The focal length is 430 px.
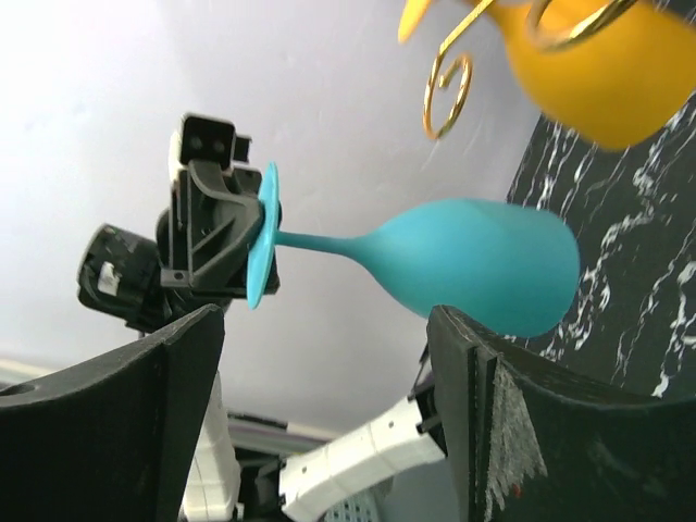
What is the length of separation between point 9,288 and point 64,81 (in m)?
0.330

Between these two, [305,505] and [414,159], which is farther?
[414,159]

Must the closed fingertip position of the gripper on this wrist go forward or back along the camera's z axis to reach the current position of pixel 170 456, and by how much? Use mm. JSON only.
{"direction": "back", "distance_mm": 49}

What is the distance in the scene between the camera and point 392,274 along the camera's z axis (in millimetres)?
223

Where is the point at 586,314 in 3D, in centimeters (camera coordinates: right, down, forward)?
(27.4, 5.7, 49.0)

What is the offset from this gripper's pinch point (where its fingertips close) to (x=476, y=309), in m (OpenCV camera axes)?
(0.075, 0.006, 0.073)

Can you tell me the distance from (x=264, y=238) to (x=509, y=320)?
0.446 feet

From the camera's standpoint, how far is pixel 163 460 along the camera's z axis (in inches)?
3.80

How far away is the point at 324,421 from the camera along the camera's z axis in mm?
812

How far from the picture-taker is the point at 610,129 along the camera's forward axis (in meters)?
0.272

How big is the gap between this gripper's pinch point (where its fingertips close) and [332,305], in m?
0.609

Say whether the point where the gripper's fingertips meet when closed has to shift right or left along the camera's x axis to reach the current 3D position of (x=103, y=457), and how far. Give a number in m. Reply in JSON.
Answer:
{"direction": "left", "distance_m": 0.033}

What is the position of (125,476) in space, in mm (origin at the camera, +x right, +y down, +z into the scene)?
(-42, 40, 79)

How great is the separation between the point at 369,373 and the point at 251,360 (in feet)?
0.715

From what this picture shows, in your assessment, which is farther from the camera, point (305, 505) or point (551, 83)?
point (305, 505)

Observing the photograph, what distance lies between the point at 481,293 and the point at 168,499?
0.167 meters

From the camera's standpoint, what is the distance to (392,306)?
77.6cm

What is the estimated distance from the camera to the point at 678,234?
416 mm

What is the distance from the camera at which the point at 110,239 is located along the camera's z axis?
1.112 feet

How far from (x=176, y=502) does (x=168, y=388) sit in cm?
3.1

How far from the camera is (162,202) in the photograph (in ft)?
2.187

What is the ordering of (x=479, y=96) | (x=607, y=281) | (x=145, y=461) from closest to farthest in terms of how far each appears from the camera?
(x=145, y=461) < (x=607, y=281) < (x=479, y=96)

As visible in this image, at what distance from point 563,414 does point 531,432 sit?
0.012 metres

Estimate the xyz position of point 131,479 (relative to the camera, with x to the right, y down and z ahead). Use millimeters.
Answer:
(-42, 41, 82)

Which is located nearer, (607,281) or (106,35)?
(607,281)

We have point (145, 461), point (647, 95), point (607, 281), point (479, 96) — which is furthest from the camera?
point (479, 96)

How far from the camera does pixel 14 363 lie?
681 mm
